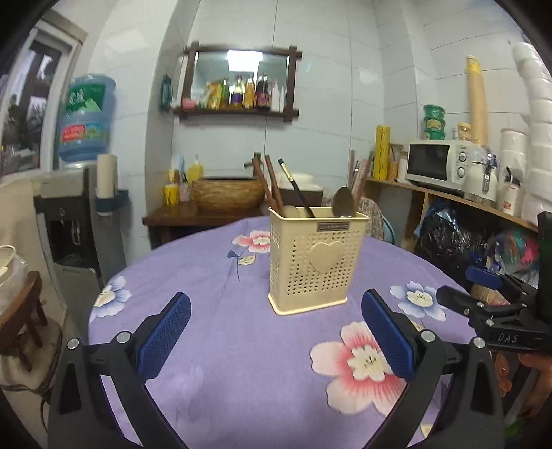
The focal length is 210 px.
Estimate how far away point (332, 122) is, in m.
1.277
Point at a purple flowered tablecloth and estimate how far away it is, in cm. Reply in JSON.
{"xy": [241, 345], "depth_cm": 24.6}
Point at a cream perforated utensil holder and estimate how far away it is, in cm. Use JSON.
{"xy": [315, 259], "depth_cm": 29.2}
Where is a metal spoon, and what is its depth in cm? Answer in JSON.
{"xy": [343, 201], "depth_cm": 31.8}
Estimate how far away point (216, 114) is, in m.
1.143
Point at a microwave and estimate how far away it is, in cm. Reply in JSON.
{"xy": [442, 164], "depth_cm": 77.9}
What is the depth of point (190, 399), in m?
0.155
